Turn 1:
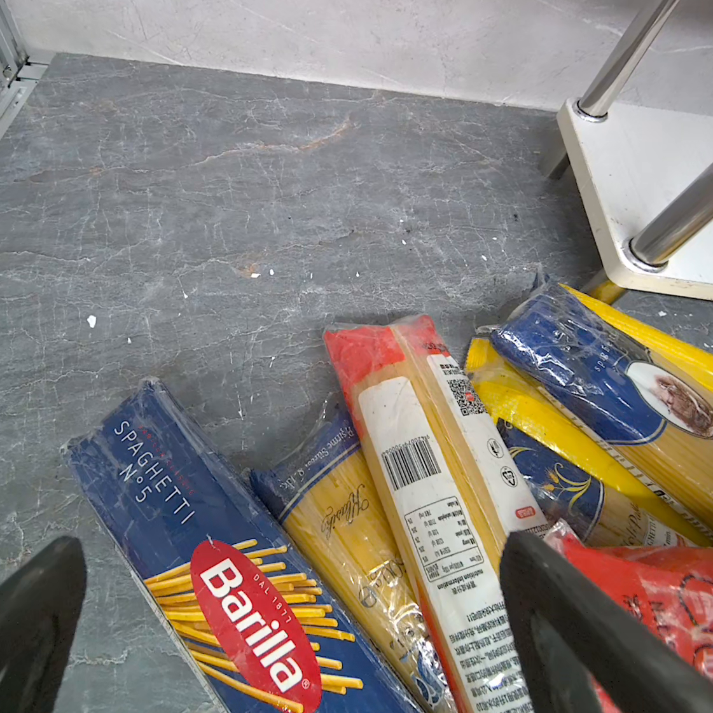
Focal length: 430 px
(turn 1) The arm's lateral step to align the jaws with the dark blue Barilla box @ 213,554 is 3.9 centimetres left.
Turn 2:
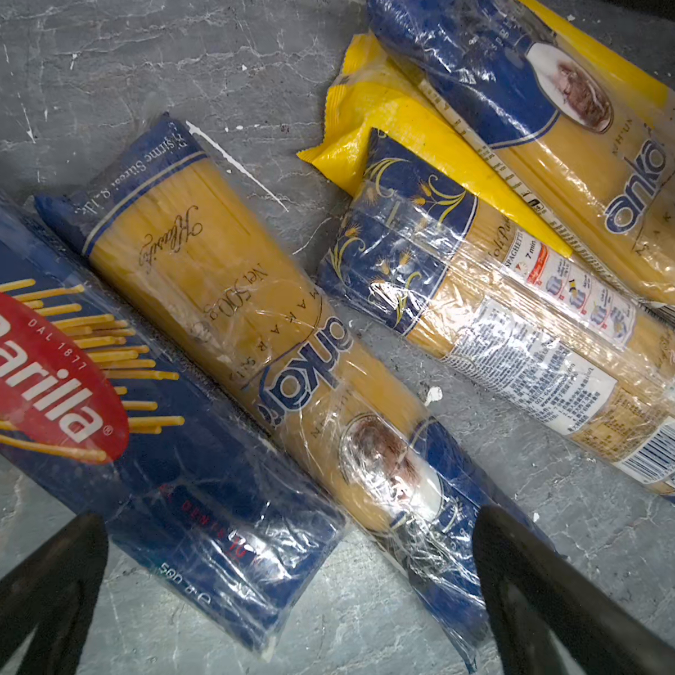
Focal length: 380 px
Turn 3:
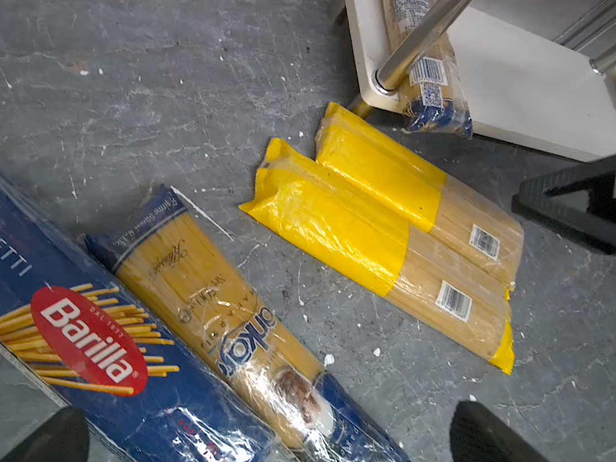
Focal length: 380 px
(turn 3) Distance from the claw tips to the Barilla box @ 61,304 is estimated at 18.3 centimetres.
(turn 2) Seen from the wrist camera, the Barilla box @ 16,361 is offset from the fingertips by 9.6 centimetres left.
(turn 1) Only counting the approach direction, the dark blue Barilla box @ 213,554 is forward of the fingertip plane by 8.2 centimetres.
